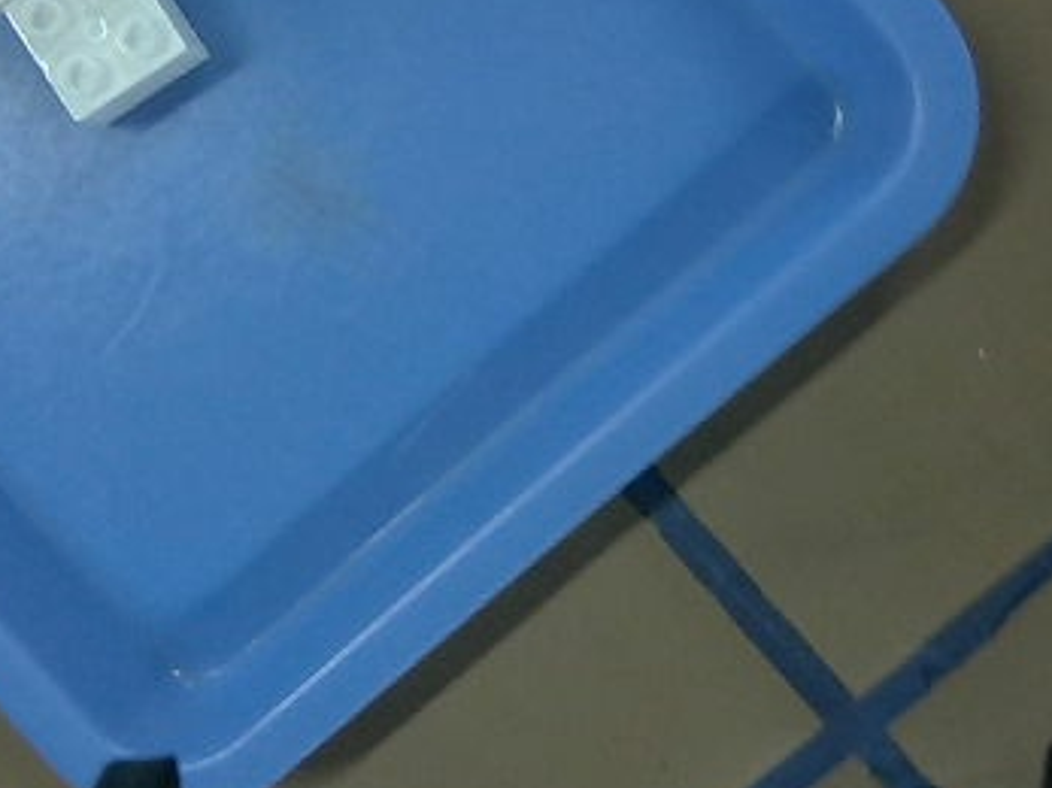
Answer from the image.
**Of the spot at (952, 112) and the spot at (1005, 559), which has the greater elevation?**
spot at (952, 112)

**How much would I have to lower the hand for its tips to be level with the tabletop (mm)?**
184

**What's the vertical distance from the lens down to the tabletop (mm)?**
340

